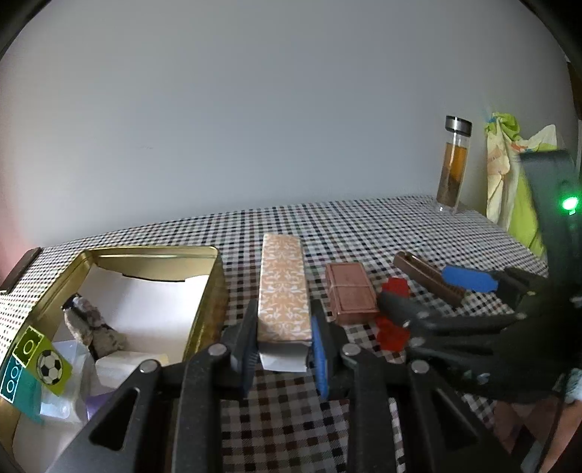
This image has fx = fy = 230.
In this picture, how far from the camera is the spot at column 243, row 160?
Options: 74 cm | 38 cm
38 cm
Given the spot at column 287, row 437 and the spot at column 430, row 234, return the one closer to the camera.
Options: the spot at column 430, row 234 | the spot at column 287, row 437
the spot at column 287, row 437
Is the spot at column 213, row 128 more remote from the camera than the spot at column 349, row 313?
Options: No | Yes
Yes
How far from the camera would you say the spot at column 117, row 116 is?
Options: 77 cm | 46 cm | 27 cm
27 cm
